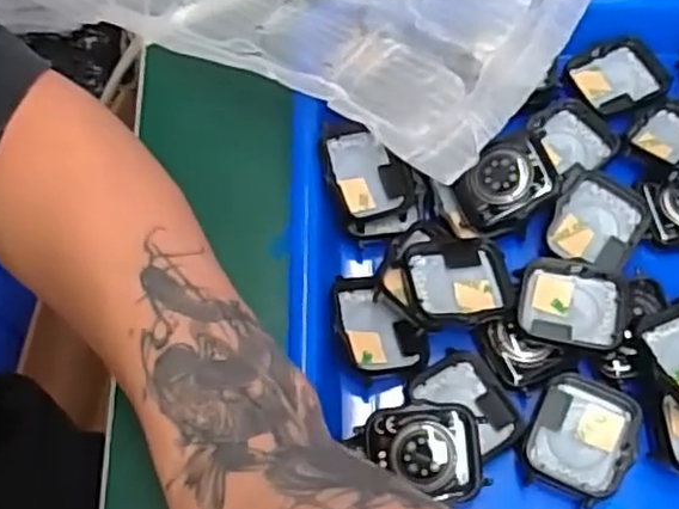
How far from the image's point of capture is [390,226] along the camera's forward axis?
331 millimetres

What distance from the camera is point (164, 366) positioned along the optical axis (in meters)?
0.223

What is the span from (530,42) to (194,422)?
8.34 inches

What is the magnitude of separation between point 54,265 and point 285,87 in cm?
12.3

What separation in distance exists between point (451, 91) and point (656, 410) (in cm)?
15.6

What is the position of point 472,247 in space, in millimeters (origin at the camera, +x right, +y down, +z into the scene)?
(57, -3, 319)

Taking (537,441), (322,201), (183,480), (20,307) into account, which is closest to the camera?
(183,480)

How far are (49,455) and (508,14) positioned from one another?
345mm

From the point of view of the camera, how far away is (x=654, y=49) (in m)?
0.367

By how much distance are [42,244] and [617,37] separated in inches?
10.86

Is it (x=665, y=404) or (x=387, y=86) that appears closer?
(x=665, y=404)

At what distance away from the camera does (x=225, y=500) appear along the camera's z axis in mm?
185

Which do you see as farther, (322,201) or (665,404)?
(322,201)

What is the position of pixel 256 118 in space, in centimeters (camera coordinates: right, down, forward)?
(-3.6, -5.9, 33.7)

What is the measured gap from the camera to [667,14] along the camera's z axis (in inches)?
14.21

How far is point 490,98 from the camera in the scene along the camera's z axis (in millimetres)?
310

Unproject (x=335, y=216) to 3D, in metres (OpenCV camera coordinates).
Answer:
(-0.002, -0.016, 0.326)

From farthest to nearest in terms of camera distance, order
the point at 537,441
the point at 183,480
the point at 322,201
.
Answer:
1. the point at 322,201
2. the point at 537,441
3. the point at 183,480

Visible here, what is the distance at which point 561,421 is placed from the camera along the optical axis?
287 mm

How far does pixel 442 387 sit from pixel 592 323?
6.6 centimetres

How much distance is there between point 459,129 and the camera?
302 mm

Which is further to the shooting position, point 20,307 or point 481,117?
point 20,307

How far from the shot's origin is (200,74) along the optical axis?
0.349 meters
